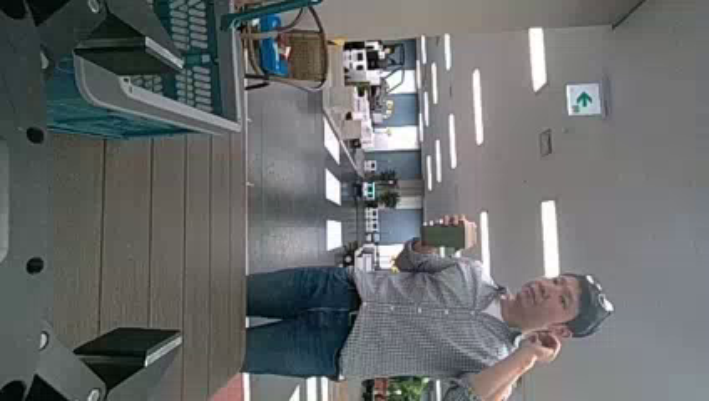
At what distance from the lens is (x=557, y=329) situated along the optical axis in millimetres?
1088

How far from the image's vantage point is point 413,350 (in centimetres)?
113.3

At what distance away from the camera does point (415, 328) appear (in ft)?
3.739

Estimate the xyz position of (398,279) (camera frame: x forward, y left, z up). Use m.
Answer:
(1.264, -0.149, -0.270)

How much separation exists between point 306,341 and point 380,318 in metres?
0.247

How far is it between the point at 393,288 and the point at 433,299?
137 mm

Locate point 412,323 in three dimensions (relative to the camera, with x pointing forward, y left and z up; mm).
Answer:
(1146, -178, -383)

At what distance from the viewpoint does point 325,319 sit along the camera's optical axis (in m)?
1.186

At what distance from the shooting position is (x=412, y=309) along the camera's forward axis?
116.0 centimetres

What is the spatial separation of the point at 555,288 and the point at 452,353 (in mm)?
373

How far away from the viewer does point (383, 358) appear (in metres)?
1.141

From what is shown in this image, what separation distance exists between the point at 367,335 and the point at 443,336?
0.240 metres

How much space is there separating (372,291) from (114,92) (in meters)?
1.056

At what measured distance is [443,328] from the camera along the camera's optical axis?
3.720 ft

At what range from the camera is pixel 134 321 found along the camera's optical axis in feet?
1.557

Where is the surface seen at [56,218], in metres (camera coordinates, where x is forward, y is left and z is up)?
(0.377, 0.315, -0.016)

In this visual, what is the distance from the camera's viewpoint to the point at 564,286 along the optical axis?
1.088m

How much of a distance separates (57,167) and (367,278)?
3.271ft
